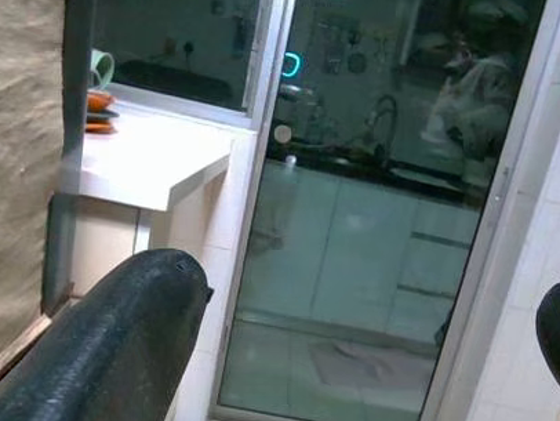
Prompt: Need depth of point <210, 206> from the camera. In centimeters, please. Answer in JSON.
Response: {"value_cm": 121.2}

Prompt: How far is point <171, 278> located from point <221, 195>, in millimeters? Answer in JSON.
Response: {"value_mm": 1135}

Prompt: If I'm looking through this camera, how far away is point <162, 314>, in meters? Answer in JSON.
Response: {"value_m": 0.084}

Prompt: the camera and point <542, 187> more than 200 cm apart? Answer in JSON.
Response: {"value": false}

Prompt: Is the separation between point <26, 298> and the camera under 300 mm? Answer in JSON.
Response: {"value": false}

